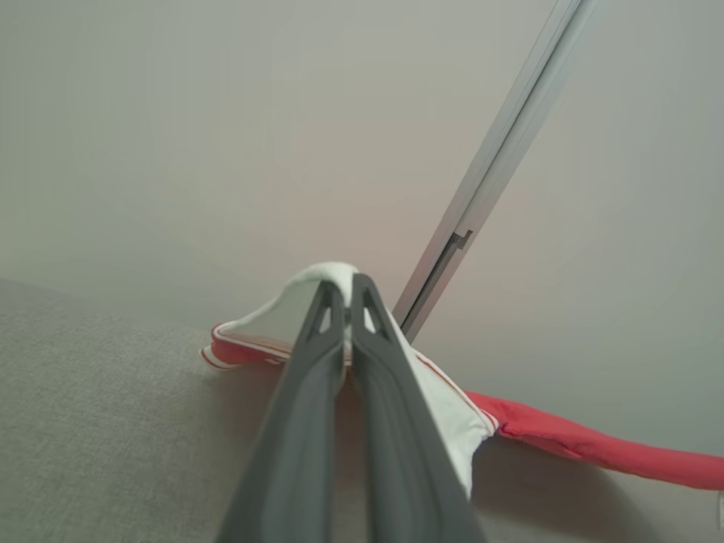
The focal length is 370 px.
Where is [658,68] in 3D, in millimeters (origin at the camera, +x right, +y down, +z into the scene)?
(451, -310, 541)

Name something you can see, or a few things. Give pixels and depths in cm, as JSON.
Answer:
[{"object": "slanting metal rail", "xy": [499, 151], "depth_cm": 56.9}, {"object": "pale wall", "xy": [100, 114], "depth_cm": 49.5}]

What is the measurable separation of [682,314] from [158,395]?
89.2 centimetres

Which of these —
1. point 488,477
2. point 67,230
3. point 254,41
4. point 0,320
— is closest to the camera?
point 0,320

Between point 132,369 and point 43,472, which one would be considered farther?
point 132,369

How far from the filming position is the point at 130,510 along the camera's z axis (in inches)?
7.12

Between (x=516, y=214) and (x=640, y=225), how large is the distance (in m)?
0.229

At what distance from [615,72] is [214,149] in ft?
1.997

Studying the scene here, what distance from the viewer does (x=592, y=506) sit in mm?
334

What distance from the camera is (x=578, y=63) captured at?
0.531m

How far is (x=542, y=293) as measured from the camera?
0.672 m

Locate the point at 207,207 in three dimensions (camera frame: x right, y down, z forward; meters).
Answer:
(-0.237, -0.099, 0.561)

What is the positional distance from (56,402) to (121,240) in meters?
0.424

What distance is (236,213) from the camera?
0.569m

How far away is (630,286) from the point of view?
678 mm

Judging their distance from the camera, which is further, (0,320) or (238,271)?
(238,271)

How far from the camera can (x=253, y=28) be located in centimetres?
47.2

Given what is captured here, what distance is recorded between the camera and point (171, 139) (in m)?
0.517
